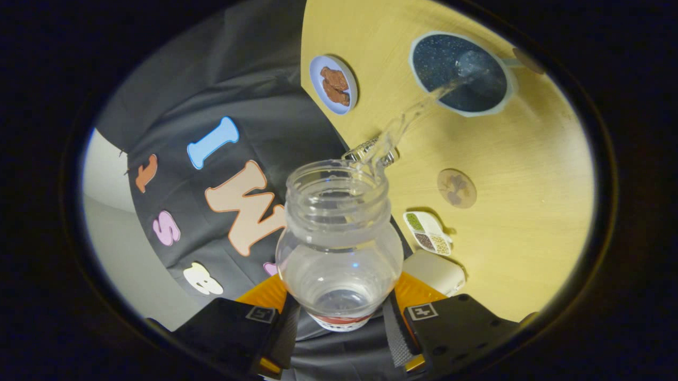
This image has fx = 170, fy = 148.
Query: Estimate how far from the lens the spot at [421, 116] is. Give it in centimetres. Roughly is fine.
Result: 26 cm
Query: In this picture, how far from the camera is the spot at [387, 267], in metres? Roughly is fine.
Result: 0.08 m
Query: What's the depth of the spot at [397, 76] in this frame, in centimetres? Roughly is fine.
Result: 23 cm
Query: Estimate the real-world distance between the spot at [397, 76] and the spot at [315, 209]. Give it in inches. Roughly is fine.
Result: 12 in
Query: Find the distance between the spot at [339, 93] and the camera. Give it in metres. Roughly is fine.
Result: 0.40 m
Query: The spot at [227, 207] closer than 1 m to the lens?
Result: Yes
